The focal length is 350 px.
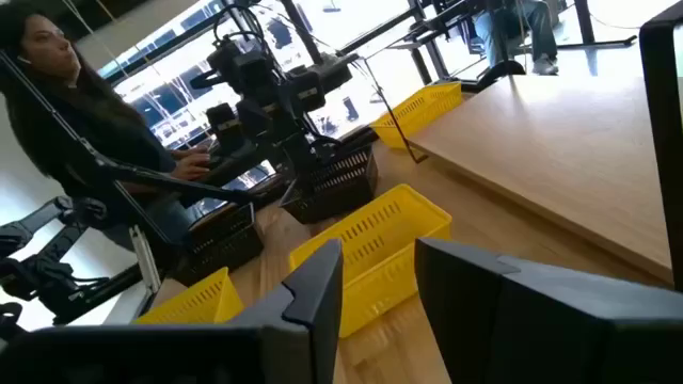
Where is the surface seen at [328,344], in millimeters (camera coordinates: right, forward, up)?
(-4, 72, -31)

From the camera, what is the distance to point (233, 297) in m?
0.425

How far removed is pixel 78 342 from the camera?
34 mm

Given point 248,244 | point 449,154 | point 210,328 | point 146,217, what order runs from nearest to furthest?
point 210,328
point 449,154
point 248,244
point 146,217

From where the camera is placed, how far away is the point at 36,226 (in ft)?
2.113

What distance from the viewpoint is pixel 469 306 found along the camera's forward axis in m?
0.070

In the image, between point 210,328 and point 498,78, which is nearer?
point 210,328

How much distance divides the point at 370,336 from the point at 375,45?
127.14 inches

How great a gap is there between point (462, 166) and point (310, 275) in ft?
1.161

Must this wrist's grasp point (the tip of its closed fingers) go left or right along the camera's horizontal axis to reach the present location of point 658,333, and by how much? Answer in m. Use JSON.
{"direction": "right", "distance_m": 0.022}

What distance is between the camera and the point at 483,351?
0.065m

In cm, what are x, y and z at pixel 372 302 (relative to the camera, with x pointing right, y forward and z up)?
(2.3, 31.3, -9.9)

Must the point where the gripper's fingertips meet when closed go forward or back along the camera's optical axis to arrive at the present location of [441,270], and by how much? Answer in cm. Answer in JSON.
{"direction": "back", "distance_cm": 2.4}

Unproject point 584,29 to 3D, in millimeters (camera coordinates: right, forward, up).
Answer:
(2170, 3129, 1505)

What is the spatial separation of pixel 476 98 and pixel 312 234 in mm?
347

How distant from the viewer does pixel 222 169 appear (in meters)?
1.069

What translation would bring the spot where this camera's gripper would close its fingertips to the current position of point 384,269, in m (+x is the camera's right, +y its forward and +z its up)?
(0.022, 0.190, -0.047)

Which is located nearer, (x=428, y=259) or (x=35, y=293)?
(x=428, y=259)

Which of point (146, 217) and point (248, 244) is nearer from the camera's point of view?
point (248, 244)

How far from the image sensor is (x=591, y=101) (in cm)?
38.5

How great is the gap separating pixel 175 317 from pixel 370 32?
10.421 ft

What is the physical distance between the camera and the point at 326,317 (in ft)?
0.219

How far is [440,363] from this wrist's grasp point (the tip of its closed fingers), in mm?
193

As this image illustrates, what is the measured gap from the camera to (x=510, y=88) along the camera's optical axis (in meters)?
0.536

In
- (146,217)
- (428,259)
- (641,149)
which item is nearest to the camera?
(428,259)

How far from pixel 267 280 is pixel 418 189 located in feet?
0.819

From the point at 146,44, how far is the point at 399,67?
2237 mm
